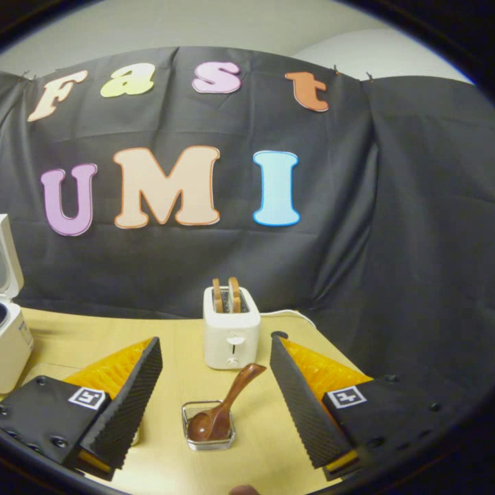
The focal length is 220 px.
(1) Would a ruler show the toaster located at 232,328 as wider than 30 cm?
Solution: no
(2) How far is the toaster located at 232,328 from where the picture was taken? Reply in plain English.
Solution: The distance between the camera and the toaster located at 232,328 comes out to 43.6 cm.
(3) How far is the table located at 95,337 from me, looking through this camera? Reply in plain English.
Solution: The scene depth at the table located at 95,337 is 54.4 cm.
